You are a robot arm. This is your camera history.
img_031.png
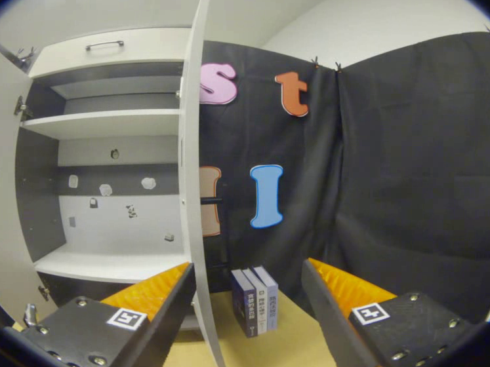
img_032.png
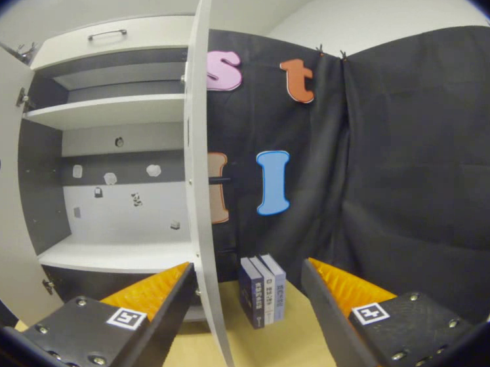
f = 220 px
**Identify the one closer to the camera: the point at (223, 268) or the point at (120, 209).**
The point at (120, 209).

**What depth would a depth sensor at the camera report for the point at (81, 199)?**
56.6 centimeters.

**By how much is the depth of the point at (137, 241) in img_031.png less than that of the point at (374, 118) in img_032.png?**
12.9 centimeters.

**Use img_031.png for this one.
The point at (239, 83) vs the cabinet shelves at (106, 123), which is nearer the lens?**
The cabinet shelves at (106, 123).

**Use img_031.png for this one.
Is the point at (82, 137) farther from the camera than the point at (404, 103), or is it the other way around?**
The point at (404, 103).

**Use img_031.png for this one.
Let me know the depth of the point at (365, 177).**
83.8 centimeters.

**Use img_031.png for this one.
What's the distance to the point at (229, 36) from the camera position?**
179.6 centimeters.

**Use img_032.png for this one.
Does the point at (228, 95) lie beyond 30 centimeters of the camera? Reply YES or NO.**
YES.

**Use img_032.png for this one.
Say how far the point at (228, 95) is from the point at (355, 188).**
75.4 centimeters.

